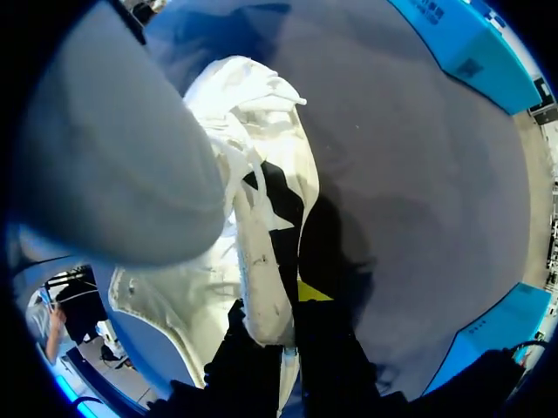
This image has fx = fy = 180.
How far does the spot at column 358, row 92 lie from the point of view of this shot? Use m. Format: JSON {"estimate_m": 0.152}
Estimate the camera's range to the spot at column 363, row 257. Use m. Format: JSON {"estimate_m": 0.157}
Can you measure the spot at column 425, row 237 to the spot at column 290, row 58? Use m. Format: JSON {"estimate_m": 0.245}
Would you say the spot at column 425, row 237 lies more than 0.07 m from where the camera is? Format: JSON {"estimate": true}
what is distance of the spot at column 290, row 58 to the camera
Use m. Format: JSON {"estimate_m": 0.154}
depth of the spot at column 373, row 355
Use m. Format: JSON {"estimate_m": 0.158}
